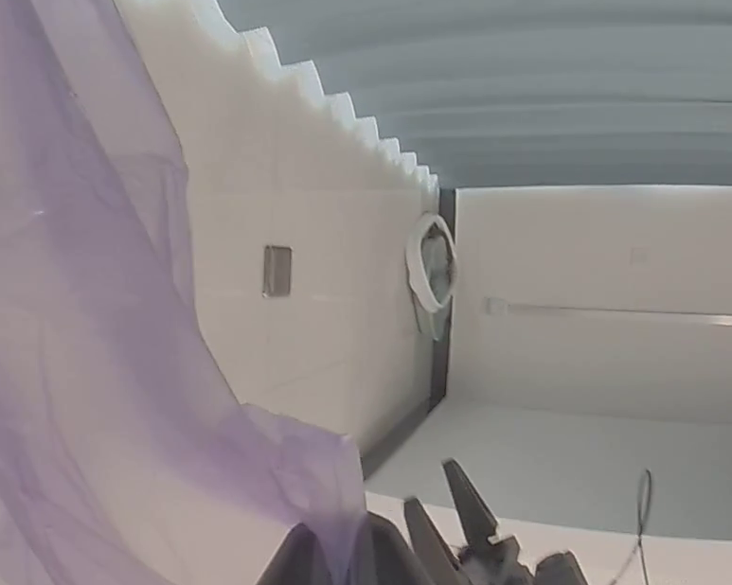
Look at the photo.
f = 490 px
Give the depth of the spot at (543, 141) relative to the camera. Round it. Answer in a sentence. Relative to the camera, the spot at (543, 141) sits at a depth of 144 cm.
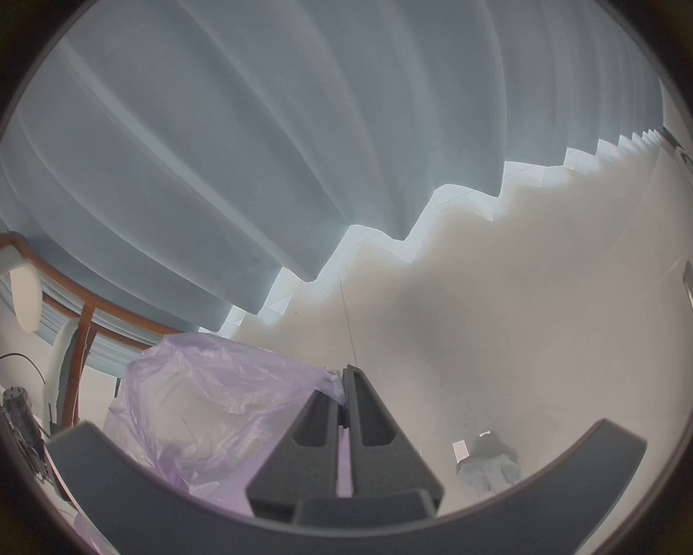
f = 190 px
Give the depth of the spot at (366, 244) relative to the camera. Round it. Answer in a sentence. Relative to the camera, the spot at (366, 244) sits at a depth of 39 cm.
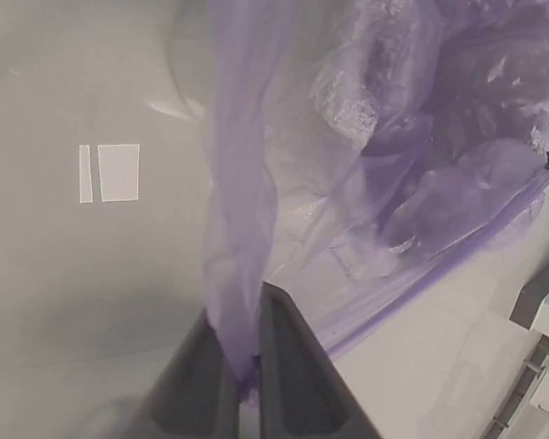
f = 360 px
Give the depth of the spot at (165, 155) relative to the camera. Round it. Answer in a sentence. Relative to the camera, the spot at (165, 155) sits at a depth of 32 cm.
